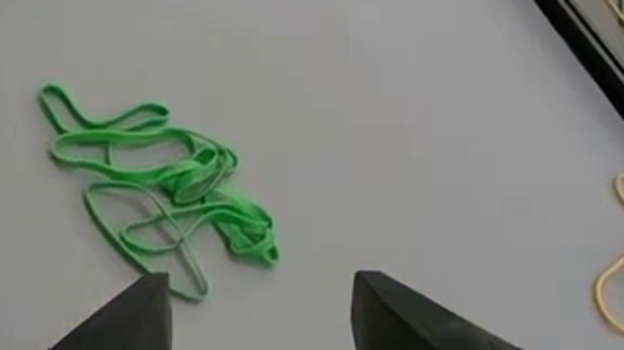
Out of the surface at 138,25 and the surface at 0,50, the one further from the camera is the surface at 138,25.
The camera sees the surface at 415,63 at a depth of 18 inches.
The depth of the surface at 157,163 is 13 inches.
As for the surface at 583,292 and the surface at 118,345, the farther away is the surface at 583,292.
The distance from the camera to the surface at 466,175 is 16 inches.
